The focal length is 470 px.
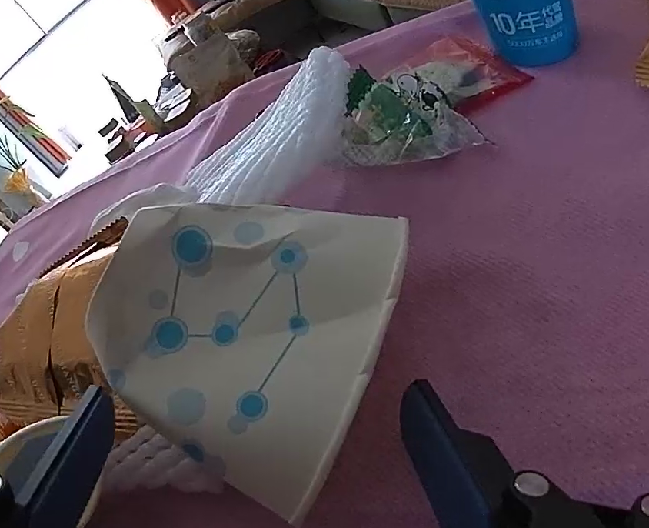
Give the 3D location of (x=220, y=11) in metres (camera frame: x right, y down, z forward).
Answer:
(-0.475, -1.250, 2.058)

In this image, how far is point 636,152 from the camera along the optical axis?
0.474ft

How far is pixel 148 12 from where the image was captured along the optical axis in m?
3.295

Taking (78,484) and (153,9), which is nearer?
(78,484)

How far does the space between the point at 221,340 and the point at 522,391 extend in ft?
0.267

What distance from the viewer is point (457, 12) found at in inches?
10.17

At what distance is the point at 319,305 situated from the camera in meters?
0.106

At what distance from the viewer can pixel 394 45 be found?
0.878ft

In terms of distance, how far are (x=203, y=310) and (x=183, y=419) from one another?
2.7 cm

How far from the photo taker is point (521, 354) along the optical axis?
4.95 inches

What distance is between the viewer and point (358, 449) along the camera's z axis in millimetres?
131

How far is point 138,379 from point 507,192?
13.9 centimetres

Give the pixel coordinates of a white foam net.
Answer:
(273, 132)

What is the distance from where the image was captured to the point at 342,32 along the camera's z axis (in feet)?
7.045

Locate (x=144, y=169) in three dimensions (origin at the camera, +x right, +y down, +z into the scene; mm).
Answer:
(-141, -75, 348)

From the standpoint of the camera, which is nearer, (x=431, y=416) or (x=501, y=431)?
(x=431, y=416)

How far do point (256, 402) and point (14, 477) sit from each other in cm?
5.3
